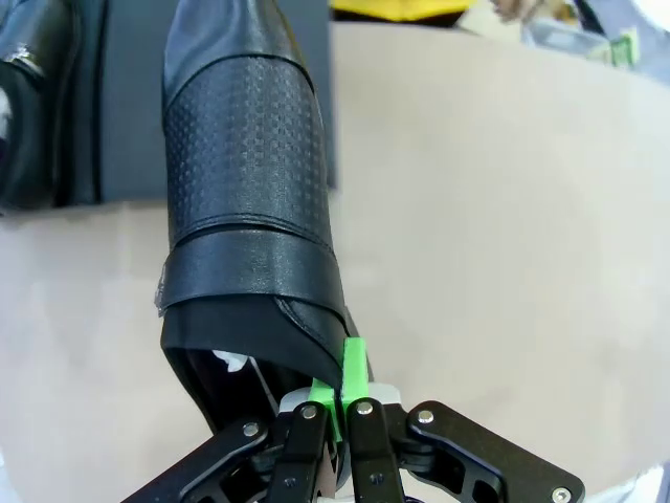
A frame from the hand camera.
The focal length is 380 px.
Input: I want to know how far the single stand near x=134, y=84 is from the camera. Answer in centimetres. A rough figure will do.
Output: 28 cm
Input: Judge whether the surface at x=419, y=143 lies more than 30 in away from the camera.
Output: no
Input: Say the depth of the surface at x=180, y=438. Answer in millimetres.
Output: 341 mm
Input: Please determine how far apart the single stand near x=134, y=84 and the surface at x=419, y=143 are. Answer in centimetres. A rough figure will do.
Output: 28 cm
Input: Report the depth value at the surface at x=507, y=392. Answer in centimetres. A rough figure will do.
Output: 36 cm
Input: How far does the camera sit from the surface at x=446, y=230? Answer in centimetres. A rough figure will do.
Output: 37 cm
